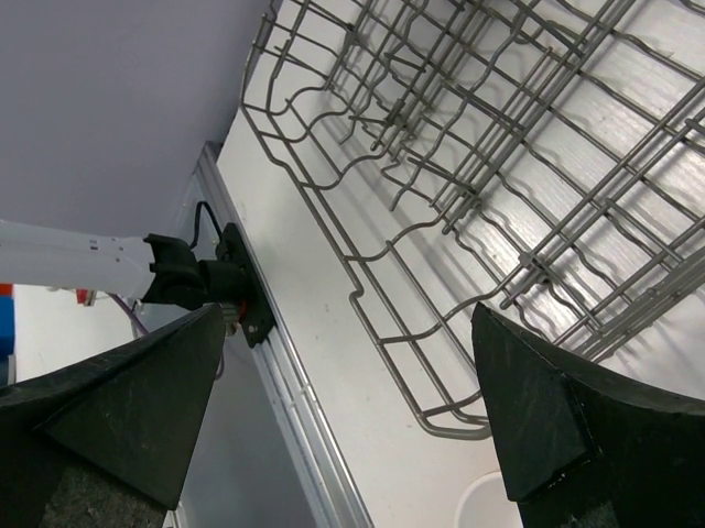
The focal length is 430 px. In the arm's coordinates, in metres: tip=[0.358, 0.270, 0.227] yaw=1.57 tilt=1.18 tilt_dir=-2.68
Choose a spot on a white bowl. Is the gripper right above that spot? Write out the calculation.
White bowl: at (486, 506)
Where the gripper would land: (587, 310)
Error right in the picture ≈ -0.058 m
Error up in the picture ≈ -0.134 m
Picture right, in the arm's axes = (cos(yaw), sin(yaw)) = (cos(1.57), sin(1.57)) = (0.001, 1.000)
Picture up, in the arm's axes = (-sin(yaw), cos(yaw)) = (-1.000, 0.001)
Move = error right · picture right + error up · picture up = -0.058 · (0.001, 1.000) + (-0.134) · (-1.000, 0.001) = (0.134, -0.058) m
Target = tip + move = (0.358, 0.270) + (0.134, -0.058) = (0.492, 0.212) m
Length of the move = √(0.134² + (-0.058)²) = 0.146 m
Lined up (within 0.02 m)? 0.146 ≥ 0.02, so no
